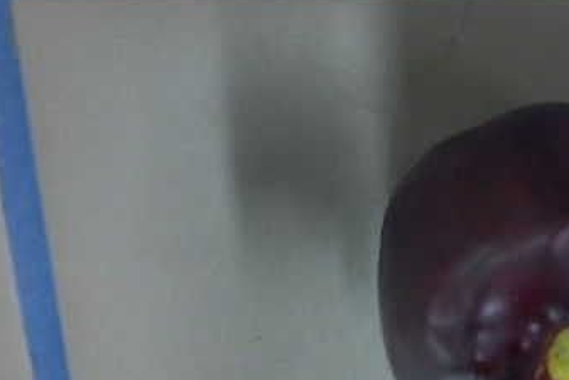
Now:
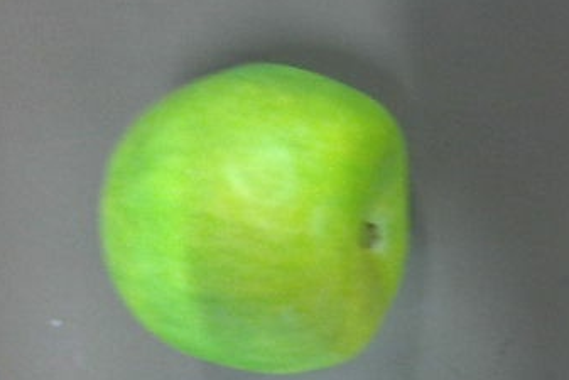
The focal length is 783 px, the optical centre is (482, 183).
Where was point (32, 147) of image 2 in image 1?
out of view
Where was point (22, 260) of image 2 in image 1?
out of view
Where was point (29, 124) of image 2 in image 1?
out of view
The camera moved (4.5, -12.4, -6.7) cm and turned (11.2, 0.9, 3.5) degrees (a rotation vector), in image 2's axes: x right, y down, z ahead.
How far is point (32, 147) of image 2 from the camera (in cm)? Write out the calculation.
Same point in image 1: out of view, so can't triangulate
Depth ~ 24.3 cm
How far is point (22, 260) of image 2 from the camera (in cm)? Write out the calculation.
Same point in image 1: out of view, so can't triangulate
Depth ~ 24.6 cm
